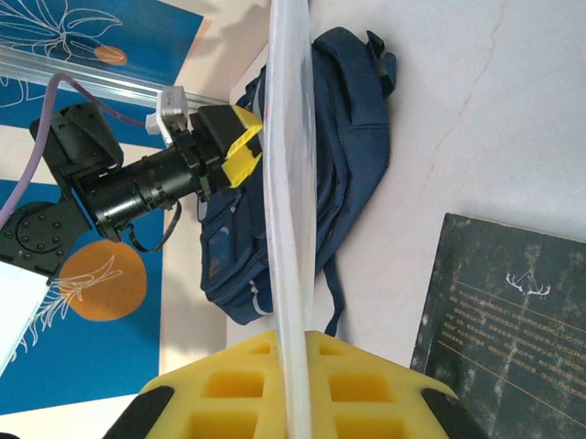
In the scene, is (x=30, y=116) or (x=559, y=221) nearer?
(x=559, y=221)

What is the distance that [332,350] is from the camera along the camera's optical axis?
0.079 metres

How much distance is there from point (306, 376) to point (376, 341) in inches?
13.24

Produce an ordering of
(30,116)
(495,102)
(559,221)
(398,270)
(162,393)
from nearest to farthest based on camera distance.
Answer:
(162,393)
(559,221)
(495,102)
(398,270)
(30,116)

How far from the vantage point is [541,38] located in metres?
0.256

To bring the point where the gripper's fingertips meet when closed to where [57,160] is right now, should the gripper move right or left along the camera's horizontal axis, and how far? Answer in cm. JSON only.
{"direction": "left", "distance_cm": 21.3}

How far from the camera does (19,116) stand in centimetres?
69.7

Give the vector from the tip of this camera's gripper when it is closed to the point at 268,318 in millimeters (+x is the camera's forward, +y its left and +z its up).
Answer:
(506, 37, -134)

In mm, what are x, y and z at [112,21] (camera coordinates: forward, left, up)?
(626, 313, 347)

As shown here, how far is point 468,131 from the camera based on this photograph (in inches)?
11.90

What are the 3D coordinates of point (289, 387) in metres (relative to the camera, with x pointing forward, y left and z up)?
(0.065, 0.000, -0.031)

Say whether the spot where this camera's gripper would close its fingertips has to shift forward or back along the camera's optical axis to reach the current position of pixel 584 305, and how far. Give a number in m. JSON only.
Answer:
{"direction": "forward", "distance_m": 0.117}

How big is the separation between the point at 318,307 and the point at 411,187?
0.209 m

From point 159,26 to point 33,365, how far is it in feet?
2.127

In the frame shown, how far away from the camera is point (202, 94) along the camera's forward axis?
867 millimetres

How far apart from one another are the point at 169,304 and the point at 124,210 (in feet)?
1.559

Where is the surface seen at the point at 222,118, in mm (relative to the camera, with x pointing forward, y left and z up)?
(381, 71, 106)

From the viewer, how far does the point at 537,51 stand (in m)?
0.258

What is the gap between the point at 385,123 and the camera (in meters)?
0.366

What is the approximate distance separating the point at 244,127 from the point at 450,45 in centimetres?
21.4

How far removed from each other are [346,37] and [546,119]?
8.50 inches

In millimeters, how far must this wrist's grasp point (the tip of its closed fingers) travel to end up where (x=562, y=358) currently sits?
214

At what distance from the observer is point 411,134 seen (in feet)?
1.171

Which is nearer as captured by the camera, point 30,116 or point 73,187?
point 73,187

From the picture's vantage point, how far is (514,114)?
26.9 centimetres

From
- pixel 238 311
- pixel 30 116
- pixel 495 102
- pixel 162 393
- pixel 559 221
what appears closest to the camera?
pixel 162 393

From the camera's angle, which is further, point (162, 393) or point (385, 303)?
point (385, 303)
